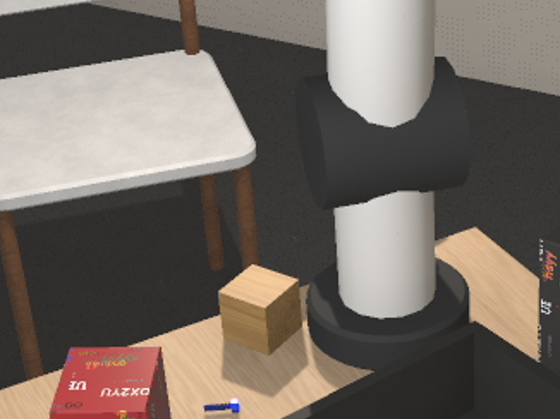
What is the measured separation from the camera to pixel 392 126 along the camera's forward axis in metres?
1.13

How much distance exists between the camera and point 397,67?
3.617 ft

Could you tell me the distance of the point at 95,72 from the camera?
8.930ft

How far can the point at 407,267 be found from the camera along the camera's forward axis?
120.5cm

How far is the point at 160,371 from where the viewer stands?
1.06m

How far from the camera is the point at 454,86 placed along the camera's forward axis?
1.15m

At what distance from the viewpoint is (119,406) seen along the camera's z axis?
1011 millimetres

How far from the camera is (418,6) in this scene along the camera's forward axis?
108.0cm
